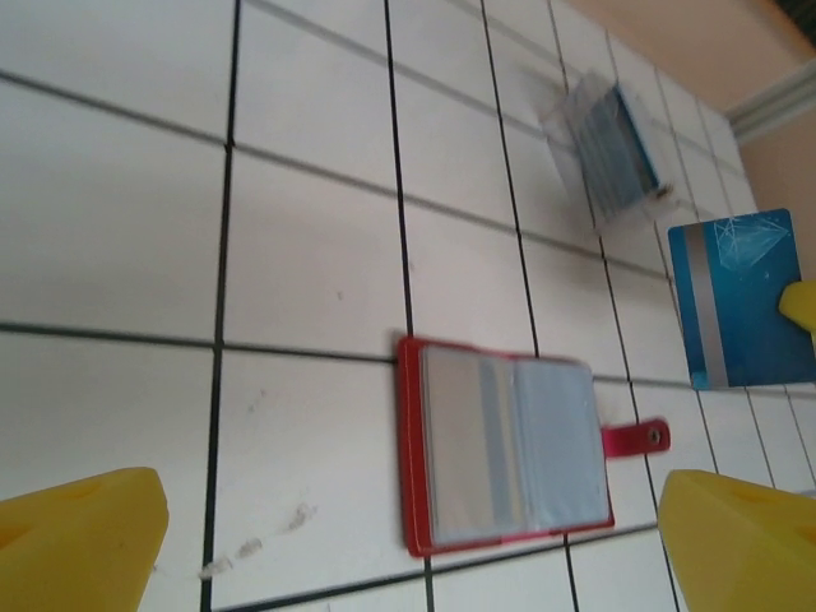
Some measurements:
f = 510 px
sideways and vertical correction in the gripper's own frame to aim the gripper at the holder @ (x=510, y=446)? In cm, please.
right: 5.5 / down: 11.7
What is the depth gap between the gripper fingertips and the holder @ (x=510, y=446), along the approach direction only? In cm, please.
14.5
